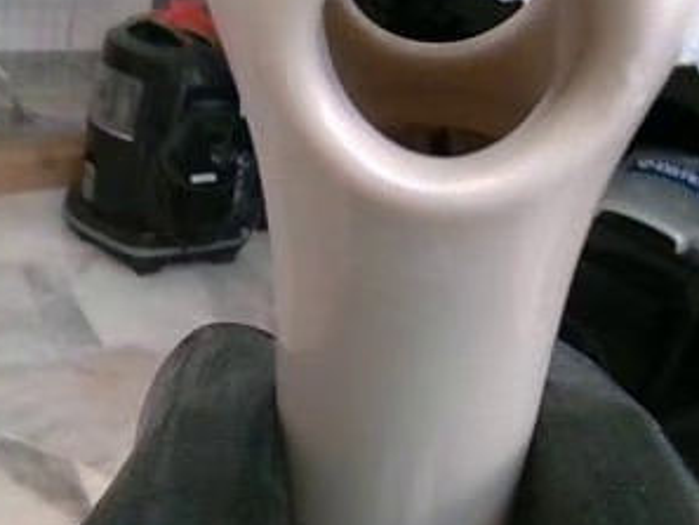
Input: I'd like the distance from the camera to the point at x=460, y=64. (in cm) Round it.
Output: It's roughly 7 cm from the lens.
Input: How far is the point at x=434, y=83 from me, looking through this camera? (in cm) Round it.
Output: The point at x=434, y=83 sits about 7 cm away.
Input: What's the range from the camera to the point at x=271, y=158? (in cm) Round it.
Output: I'd estimate 6 cm.
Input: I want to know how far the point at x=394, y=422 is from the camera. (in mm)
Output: I'd say 68 mm.
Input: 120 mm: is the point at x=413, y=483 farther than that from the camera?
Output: no
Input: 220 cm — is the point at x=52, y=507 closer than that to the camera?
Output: yes
